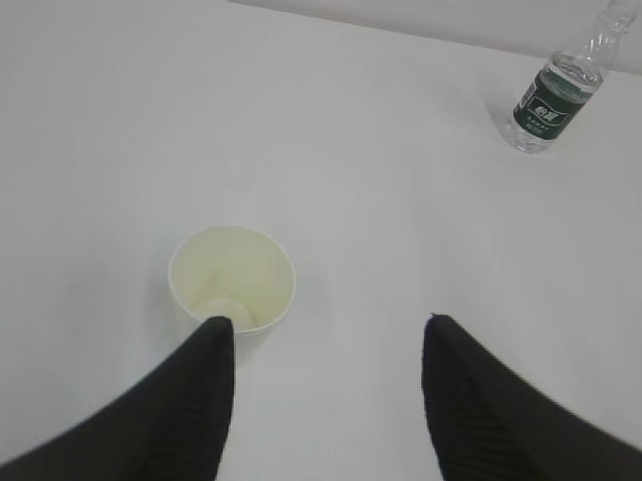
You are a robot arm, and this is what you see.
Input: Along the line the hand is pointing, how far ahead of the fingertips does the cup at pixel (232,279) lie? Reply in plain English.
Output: Along where the gripper points, the separation between its tips and the cup at pixel (232,279) is 20.3 cm.
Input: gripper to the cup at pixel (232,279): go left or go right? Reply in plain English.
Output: Relative to my fingers, the cup at pixel (232,279) is on my left.
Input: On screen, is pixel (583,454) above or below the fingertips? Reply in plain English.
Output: In the picture, pixel (583,454) is below the fingertips.
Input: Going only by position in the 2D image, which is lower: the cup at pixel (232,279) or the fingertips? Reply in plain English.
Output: In the 2D image, the fingertips appear lower than the cup at pixel (232,279).
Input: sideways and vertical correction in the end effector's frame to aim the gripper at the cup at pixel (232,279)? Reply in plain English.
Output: To line the gripper up with the cup at pixel (232,279) in its own frame, it should move 6.5 cm left and 8.5 cm down.
